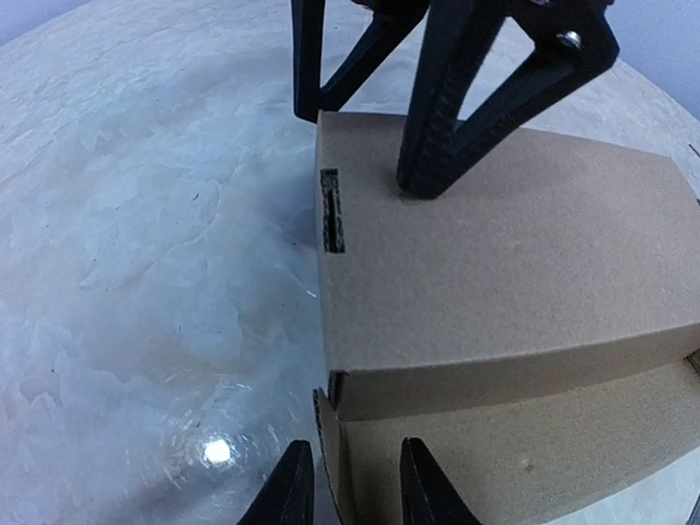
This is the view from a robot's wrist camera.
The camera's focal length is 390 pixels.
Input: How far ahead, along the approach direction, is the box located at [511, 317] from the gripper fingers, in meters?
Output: 0.015 meters
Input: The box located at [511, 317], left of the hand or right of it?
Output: right
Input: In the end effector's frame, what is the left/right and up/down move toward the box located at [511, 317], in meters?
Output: right by 0.040 meters, then up by 0.033 meters
